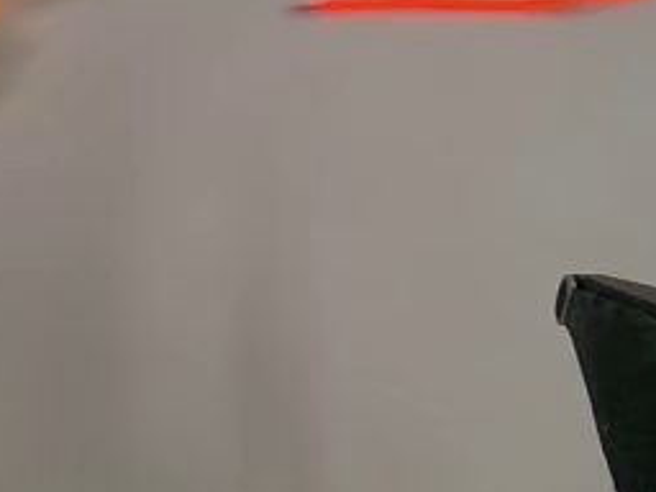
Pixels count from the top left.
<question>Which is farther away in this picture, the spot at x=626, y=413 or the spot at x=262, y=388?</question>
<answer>spot at x=262, y=388</answer>
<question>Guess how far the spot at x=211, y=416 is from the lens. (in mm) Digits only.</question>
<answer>223</answer>
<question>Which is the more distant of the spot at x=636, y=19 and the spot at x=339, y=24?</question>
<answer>spot at x=636, y=19</answer>
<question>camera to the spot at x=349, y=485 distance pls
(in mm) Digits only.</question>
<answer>219</answer>
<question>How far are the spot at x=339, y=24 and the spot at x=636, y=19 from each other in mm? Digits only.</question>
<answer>140</answer>
